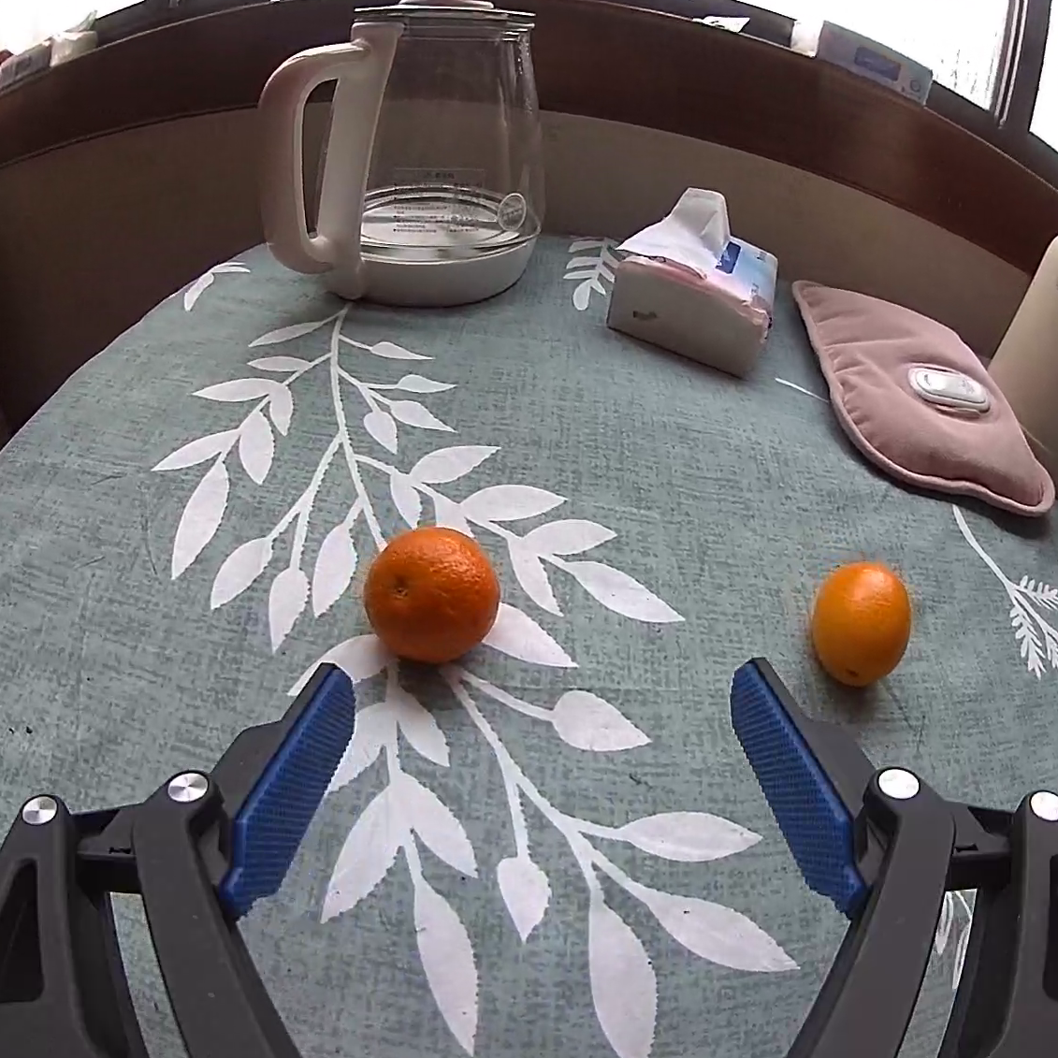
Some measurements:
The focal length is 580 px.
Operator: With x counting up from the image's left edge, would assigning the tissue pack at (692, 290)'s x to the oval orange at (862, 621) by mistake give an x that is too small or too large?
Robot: Too small
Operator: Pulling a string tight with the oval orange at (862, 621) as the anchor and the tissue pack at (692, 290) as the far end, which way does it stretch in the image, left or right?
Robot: Left
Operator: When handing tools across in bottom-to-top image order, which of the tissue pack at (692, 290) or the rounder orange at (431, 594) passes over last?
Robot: The tissue pack
